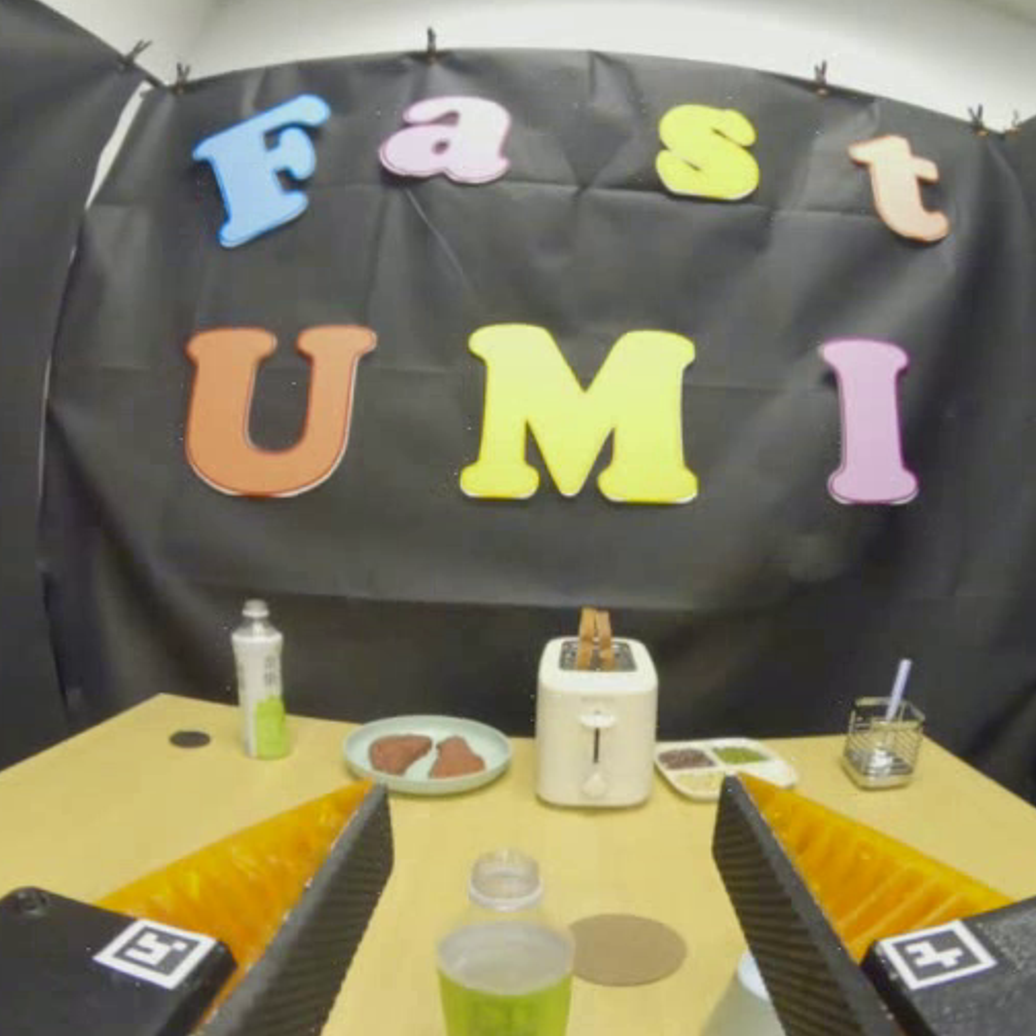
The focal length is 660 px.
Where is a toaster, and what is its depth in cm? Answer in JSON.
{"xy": [597, 720], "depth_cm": 62.8}
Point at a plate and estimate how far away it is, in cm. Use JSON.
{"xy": [428, 755], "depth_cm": 73.2}
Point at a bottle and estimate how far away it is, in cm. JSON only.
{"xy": [506, 989], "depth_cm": 20.5}
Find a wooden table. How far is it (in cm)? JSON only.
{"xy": [35, 825], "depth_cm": 39.8}
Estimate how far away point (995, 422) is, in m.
0.92
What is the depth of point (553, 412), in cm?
95.0
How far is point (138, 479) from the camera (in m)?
0.92
